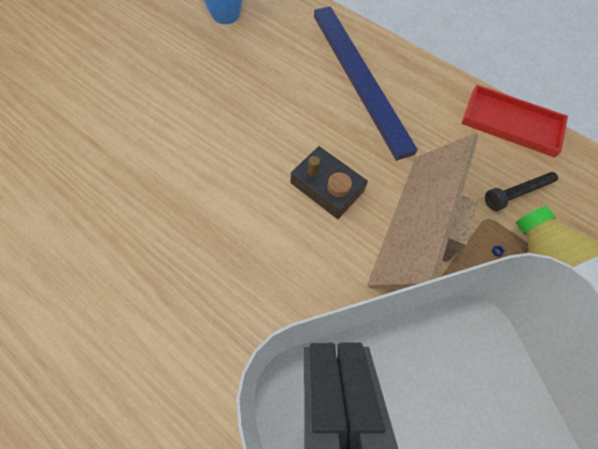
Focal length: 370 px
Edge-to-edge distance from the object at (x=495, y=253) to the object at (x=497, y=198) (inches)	1.4 inches
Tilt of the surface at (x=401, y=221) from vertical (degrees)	31 deg
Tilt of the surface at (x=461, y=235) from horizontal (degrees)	0 deg
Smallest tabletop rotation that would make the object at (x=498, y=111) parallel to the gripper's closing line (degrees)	25 deg
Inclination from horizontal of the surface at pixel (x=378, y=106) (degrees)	0 deg
